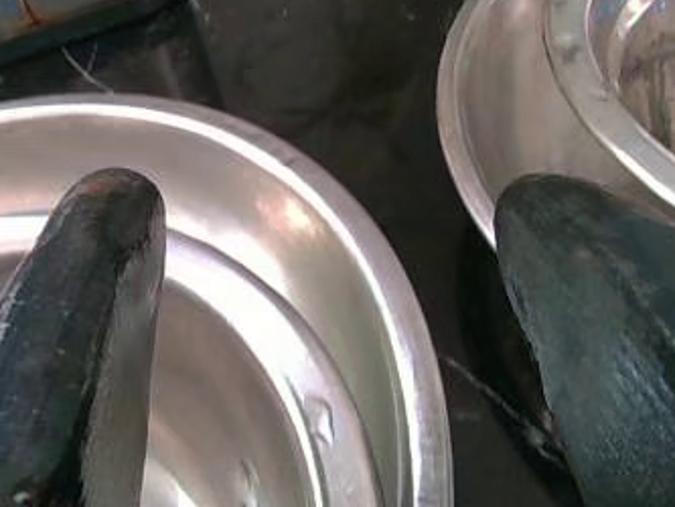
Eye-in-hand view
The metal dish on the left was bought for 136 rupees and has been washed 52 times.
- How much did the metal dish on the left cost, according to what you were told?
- It cost 136 rupees.
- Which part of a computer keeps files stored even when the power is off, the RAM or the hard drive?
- The hard drive
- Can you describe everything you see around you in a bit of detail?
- Shiny round metal dishes, with smaller ones sitting inside larger ones, are at the left and in the upper right on a dark, scuffed surface. The two dark fingers of my gripper reach into view from the left and right edges.
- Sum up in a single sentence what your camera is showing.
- My two dark gripper fingers are above shiny, round metal dishes on a dark surface.
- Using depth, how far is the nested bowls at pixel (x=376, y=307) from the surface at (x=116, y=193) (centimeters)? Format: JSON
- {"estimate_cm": 5.1}
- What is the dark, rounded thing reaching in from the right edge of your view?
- One of my gripper's fingers
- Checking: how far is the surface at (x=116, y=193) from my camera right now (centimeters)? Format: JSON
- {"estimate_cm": 9.0}
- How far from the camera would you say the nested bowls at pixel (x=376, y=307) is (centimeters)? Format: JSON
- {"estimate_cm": 12.8}
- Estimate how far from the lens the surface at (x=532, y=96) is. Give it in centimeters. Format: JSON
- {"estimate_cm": 16.2}
